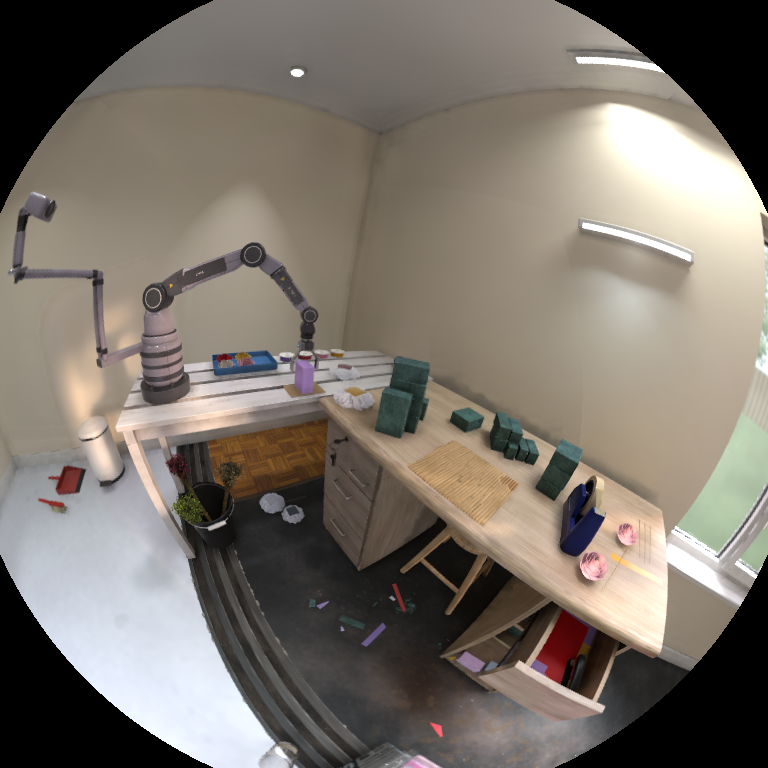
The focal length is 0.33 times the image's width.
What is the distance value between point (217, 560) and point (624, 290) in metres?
2.002

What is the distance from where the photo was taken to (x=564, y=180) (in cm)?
61.1

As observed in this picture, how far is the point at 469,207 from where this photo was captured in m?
0.995

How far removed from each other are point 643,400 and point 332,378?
1262 mm

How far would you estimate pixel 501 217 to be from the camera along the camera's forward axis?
2.912 feet

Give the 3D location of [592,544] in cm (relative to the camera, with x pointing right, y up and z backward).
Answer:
(50.6, -39.0, -37.6)

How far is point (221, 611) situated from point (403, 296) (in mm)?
1842

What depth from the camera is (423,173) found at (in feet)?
3.763

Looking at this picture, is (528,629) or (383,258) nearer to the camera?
(528,629)

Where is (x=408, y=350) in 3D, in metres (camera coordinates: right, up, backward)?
(0.142, 0.194, -1.455)

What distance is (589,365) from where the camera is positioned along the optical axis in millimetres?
727

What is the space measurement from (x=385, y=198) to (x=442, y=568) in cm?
225.3

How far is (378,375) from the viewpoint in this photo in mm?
1237

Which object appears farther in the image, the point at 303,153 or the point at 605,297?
the point at 303,153

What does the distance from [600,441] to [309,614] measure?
52.70 inches

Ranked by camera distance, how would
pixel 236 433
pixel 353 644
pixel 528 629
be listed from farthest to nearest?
pixel 236 433
pixel 353 644
pixel 528 629

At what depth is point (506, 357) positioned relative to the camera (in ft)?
3.294

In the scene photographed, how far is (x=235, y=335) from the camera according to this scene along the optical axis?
4.709ft

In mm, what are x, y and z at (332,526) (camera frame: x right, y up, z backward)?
(-238, -660, -1029)

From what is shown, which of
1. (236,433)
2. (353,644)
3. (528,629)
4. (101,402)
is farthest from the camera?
(236,433)

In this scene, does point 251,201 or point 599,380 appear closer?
point 599,380

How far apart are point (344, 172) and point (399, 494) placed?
202.5 cm

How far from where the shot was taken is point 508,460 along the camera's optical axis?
2.298 ft
